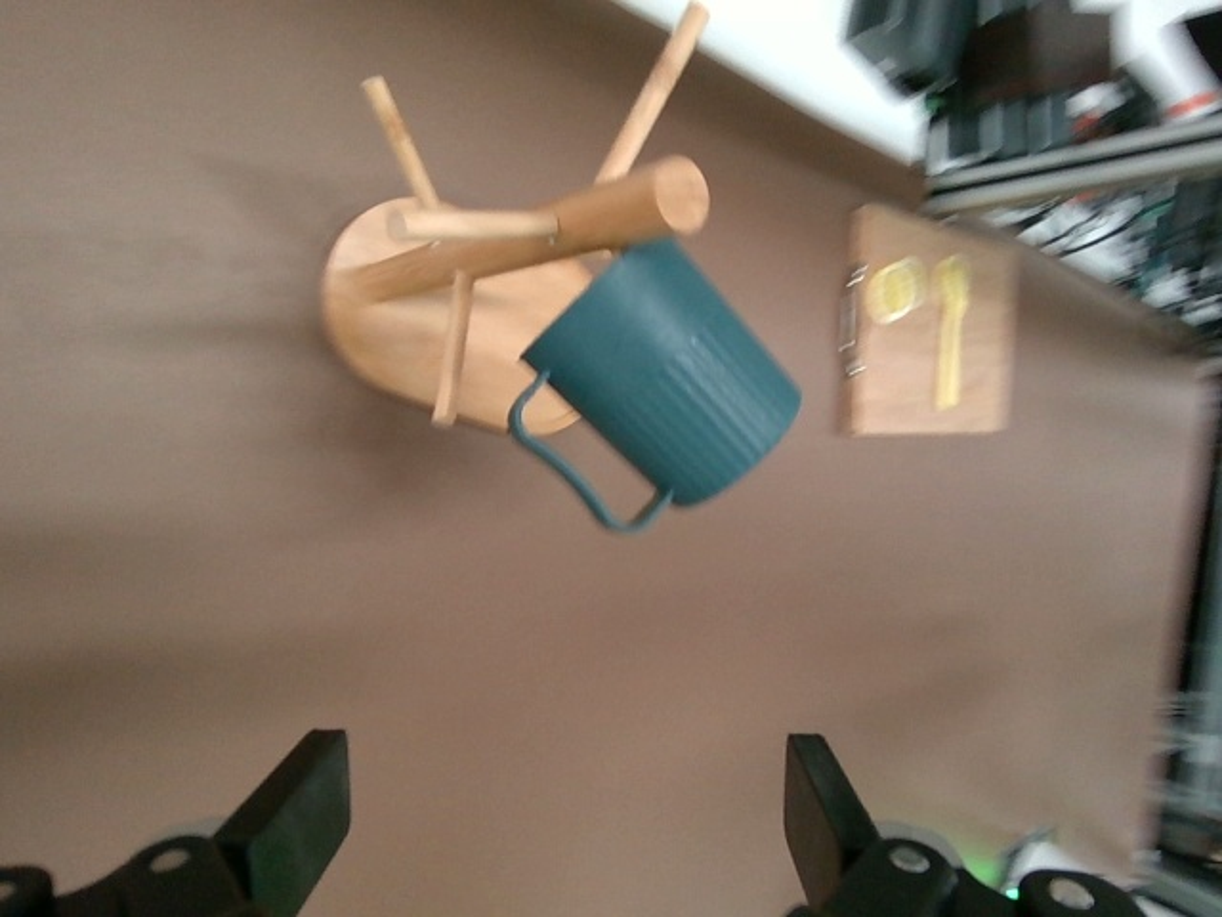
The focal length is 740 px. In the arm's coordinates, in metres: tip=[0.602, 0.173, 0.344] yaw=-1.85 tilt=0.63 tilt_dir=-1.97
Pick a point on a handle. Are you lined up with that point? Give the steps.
Handle: pixel (642, 520)
Where the gripper would land if lowered vertically: (260, 502)
Offset right in the image ≈ 0.119 m
Offset up in the image ≈ 0.011 m (measured parallel to the ground, though from here the point appears below the landing spot)
Image right, in the arm's axes = (cos(yaw), sin(yaw)) = (cos(-1.85), sin(-1.85)) = (-0.276, -0.961)
Image up, in the arm's axes = (-sin(yaw), cos(yaw)) = (0.961, -0.276)
Move = offset right * image right + offset up * image up = 0.119 * (-0.276, -0.961) + 0.011 * (0.961, -0.276) = (-0.022, -0.117) m
Goal = tip + move = (0.602, 0.173) + (-0.022, -0.117) = (0.580, 0.056) m
Distance to move = sqrt((-0.022)^2 + (-0.117)^2) = 0.119 m
Lined up (within 0.02 m)? 0.119 >= 0.02, so no
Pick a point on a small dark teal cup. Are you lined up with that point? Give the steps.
Small dark teal cup: pixel (655, 362)
Where the gripper would land if lowered vertically: (260, 502)
Offset right in the image ≈ 0.100 m
Offset up in the image ≈ 0.082 m
Image right, in the arm's axes = (cos(yaw), sin(yaw)) = (cos(-1.85), sin(-1.85)) = (-0.276, -0.961)
Image up, in the arm's axes = (-sin(yaw), cos(yaw)) = (0.961, -0.276)
Move = offset right * image right + offset up * image up = 0.100 * (-0.276, -0.961) + 0.082 * (0.961, -0.276) = (0.051, -0.119) m
Goal = tip + move = (0.602, 0.173) + (0.051, -0.119) = (0.653, 0.054) m
Distance to move = sqrt(0.051^2 + (-0.119)^2) = 0.129 m
Lined up (within 0.02 m)? 0.129 >= 0.02, so no
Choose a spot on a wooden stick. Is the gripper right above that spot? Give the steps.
Wooden stick: pixel (669, 67)
Where the gripper would land if lowered vertically: (260, 502)
Offset right in the image ≈ 0.125 m
Offset up in the image ≈ 0.199 m
Image right, in the arm's axes = (cos(yaw), sin(yaw)) = (cos(-1.85), sin(-1.85)) = (-0.276, -0.961)
Image up, in the arm's axes = (-sin(yaw), cos(yaw)) = (0.961, -0.276)
Move = offset right * image right + offset up * image up = 0.125 * (-0.276, -0.961) + 0.199 * (0.961, -0.276) = (0.157, -0.175) m
Goal = tip + move = (0.602, 0.173) + (0.157, -0.175) = (0.759, -0.002) m
Distance to move = sqrt(0.157^2 + (-0.175)^2) = 0.235 m
Lined up (within 0.02 m)? 0.235 >= 0.02, so no
